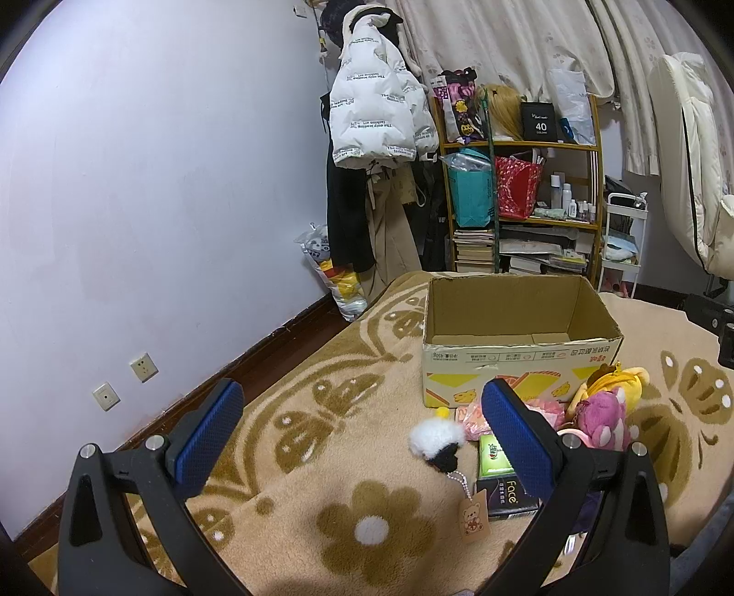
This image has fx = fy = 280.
| foreground pick, the surface at x=247, y=200 vs the patterned carpet at x=321, y=459 | The patterned carpet at x=321, y=459. |
| the patterned carpet at x=321, y=459 to the surface at x=335, y=276 dist | 103.0 cm. |
| farther one between the surface at x=335, y=276 and the surface at x=468, y=324 | The surface at x=335, y=276. |
| closer to camera (the surface at x=363, y=441 vs the surface at x=509, y=302) | The surface at x=363, y=441. |
